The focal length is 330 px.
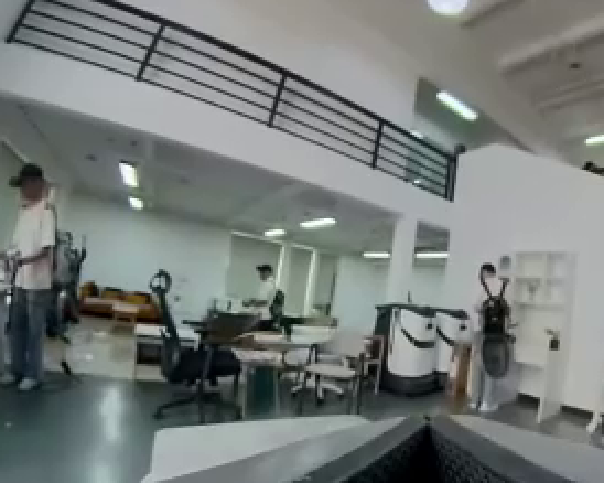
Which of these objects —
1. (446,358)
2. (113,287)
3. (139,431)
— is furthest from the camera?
(113,287)

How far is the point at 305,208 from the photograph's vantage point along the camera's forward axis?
5794mm

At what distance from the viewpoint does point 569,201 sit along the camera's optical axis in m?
3.24

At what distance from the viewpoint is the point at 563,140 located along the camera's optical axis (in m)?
6.53

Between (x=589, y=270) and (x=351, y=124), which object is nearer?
(x=589, y=270)

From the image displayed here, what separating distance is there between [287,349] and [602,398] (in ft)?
11.59

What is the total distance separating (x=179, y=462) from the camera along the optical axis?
734mm

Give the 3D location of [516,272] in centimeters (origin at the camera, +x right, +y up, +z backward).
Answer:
(277.0, -40.3, -371.9)

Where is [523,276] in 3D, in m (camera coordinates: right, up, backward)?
(2.785, -0.451, -3.589)

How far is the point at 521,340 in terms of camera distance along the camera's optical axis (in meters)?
3.43

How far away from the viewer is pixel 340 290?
26.474ft

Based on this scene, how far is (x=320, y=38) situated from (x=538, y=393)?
224.36 inches

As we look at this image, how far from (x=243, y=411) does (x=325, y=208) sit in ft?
11.49

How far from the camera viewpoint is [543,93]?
5.79m

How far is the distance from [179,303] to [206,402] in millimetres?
4951

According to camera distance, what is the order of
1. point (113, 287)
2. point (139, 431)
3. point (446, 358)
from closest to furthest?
point (139, 431) < point (446, 358) < point (113, 287)

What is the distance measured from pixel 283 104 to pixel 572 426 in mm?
5093

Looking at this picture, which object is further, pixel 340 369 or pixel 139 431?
pixel 340 369

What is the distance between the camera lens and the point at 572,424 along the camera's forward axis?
2405 millimetres

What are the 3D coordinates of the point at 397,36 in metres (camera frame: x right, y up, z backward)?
(1.364, 3.403, -4.869)

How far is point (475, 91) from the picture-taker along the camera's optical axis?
5.48 m

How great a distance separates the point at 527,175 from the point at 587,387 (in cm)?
296.3

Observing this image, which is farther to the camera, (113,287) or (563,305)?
(113,287)
